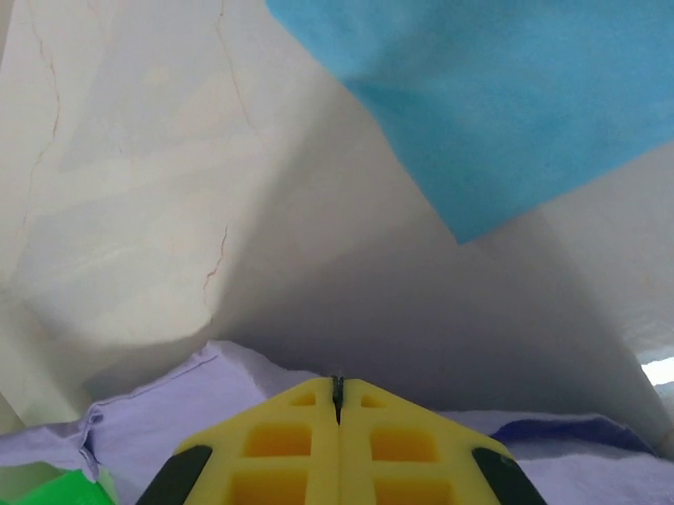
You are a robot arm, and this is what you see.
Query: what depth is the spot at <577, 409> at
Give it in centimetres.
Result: Roughly 18.8 centimetres.
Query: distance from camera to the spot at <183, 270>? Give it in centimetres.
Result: 29.8 centimetres from the camera.
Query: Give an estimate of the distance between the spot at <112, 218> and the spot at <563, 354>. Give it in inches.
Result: Best guess: 12.4 inches.
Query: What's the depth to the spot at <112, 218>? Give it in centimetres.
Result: The spot at <112, 218> sits about 31.8 centimetres away.
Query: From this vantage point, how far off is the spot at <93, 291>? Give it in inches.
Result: It's 15.0 inches away.
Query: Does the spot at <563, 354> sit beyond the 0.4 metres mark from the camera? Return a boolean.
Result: false
